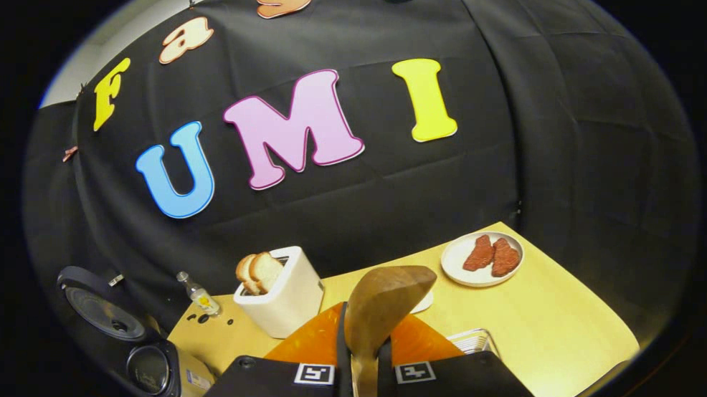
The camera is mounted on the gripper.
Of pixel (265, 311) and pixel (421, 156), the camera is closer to pixel (265, 311).
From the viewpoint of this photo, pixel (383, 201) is 712 millimeters away.
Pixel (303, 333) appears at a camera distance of 94 millimeters.
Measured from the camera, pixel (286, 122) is 614 millimeters away.
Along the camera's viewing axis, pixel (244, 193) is 650 millimeters out.
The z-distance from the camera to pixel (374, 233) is 735 millimeters.
